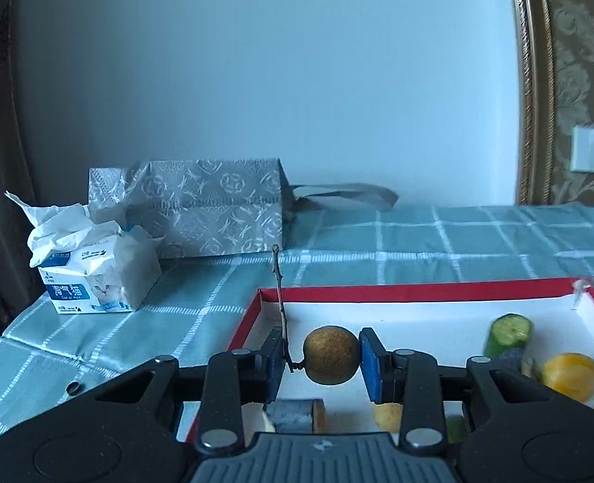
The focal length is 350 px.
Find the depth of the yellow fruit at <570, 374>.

It's roughly 17 centimetres from the lens.

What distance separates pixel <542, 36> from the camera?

43 centimetres.

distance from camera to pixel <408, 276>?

36 centimetres.

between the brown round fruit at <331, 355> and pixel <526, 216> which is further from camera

Pixel <526, 216> is further away.

